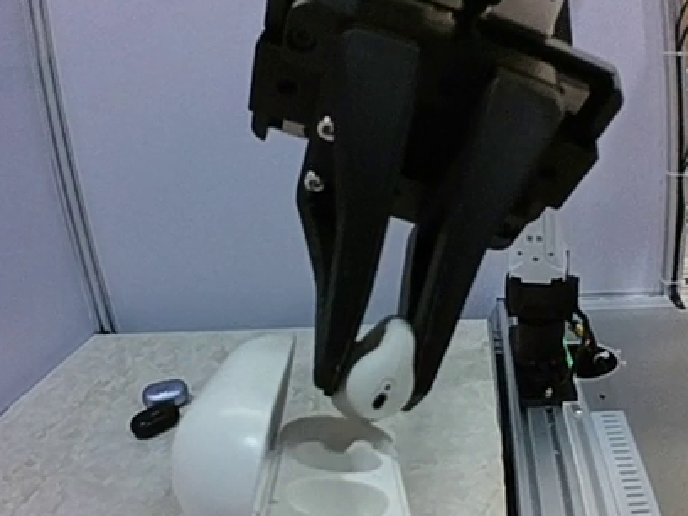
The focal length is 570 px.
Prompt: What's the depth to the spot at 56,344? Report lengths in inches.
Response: 36.0 in

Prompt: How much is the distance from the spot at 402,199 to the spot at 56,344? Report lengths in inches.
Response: 36.4 in

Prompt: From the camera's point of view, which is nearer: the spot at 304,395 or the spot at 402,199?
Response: the spot at 402,199

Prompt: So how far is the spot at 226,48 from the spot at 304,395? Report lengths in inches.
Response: 21.5 in

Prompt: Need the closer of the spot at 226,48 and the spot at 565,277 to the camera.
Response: the spot at 565,277

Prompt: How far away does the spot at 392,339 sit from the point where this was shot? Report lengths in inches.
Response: 4.4 in

